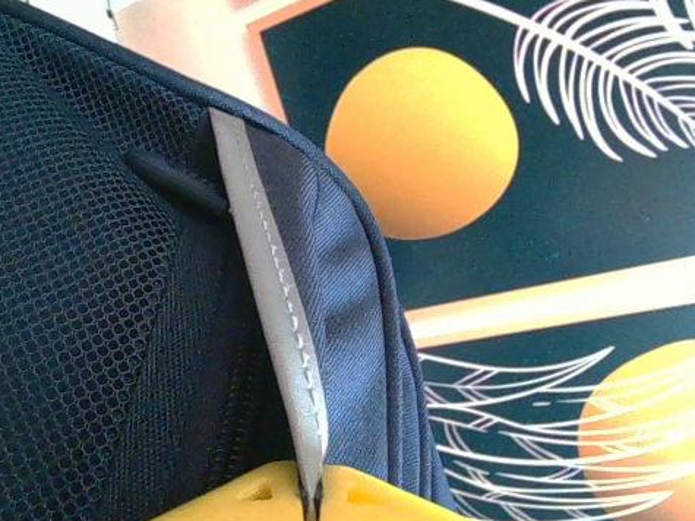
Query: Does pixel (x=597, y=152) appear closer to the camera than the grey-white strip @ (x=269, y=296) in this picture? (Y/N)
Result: N
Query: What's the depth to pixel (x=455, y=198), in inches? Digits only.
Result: 22.2
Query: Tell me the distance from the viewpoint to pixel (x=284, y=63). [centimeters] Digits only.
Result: 57.2
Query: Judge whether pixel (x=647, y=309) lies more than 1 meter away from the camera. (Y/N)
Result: N
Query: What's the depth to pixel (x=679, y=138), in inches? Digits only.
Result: 19.8
